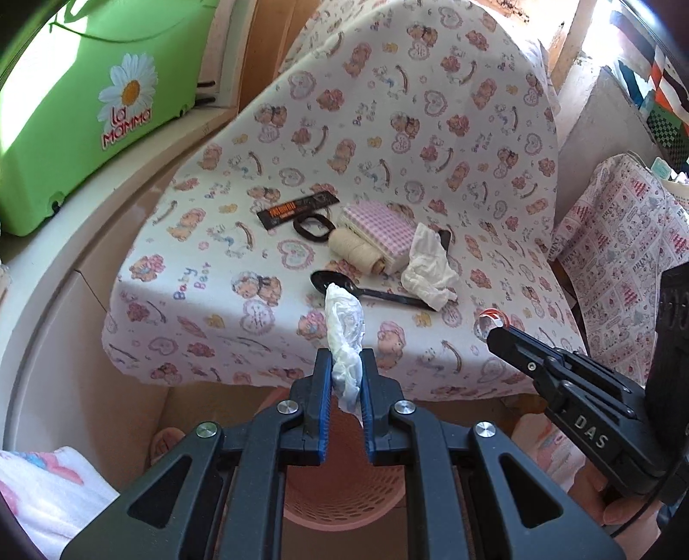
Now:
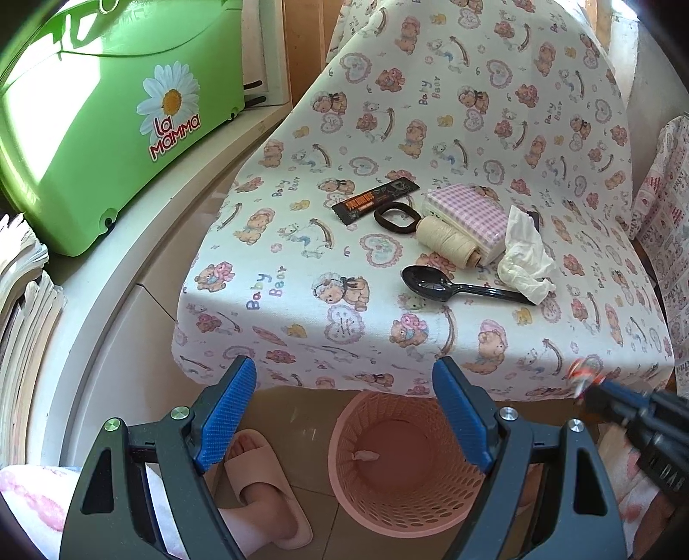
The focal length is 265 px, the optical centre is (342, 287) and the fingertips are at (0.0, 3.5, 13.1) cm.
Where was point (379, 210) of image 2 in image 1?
[298, 219]
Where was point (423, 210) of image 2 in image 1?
[338, 222]
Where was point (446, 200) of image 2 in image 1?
[360, 214]
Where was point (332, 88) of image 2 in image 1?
[276, 102]
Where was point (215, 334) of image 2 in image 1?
[143, 323]
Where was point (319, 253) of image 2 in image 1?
[241, 253]
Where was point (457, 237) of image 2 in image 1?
[365, 247]
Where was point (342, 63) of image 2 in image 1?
[290, 80]
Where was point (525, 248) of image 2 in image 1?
[428, 261]
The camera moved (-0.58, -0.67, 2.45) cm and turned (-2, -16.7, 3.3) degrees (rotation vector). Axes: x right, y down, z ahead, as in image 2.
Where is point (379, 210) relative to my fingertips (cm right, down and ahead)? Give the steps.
Same point in image 1: (298, 219)
Lens distortion: small
Corrected for the turn = (298, 219) rotated by (2, 16.7, -3.3) degrees = (372, 210)
Parallax in x = 372 - 379 = -7 px, too small to triangulate
Estimated depth ≈ 21.9 cm
Right of the camera ≈ 3.1 cm
Down from the camera ≈ -6.6 cm
Offset = (right, down, depth) - fingertips = (3.1, -6.6, 21.9) - (0.0, 3.5, 13.1) = (3.1, -10.1, 8.8) cm
Between the fingers? no
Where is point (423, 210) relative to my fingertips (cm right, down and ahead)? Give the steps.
Same point in image 1: (338, 222)
Lens distortion: too large to triangulate
Estimated depth ≈ 21.6 cm
Right of the camera ≈ 7.0 cm
Down from the camera ≈ -6.7 cm
Offset = (right, down, depth) - fingertips = (7.0, -6.7, 21.6) - (0.0, 3.5, 13.1) = (7.0, -10.2, 8.5) cm
Between the fingers? no
